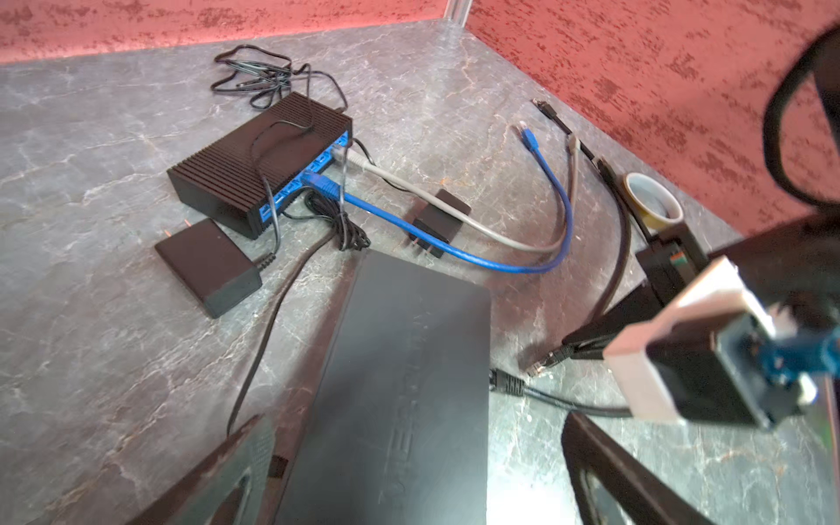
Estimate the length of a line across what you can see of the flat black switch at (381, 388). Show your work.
Actual size ≈ 10.3 cm
Edge pixels: (317, 387), (488, 392)
Size in pixels = √((488 − 317)² + (392 − 387)²) = 171 px
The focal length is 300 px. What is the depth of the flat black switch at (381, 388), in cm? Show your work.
Distance = focal length × actual size ÷ size in pixels = 300 × 10.3 ÷ 171 = 18.1 cm
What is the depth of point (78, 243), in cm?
19.1
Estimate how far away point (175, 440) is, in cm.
15.3
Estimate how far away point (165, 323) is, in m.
0.180
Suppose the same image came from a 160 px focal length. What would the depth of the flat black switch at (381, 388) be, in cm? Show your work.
Distance = focal length × actual size ÷ size in pixels = 160 × 10.3 ÷ 171 = 9.6 cm
